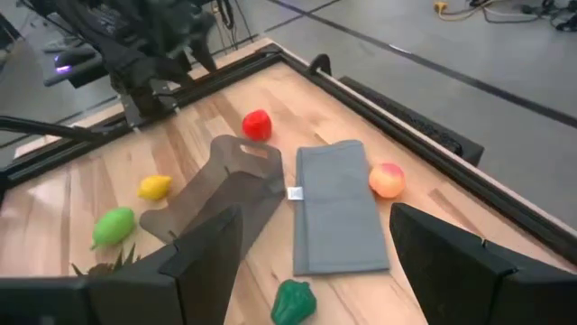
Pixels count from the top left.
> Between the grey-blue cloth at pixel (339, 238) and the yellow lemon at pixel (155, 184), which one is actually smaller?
the yellow lemon
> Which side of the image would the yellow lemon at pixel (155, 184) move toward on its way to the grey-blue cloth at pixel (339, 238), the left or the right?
right
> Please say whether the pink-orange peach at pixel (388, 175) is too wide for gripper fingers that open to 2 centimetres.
yes
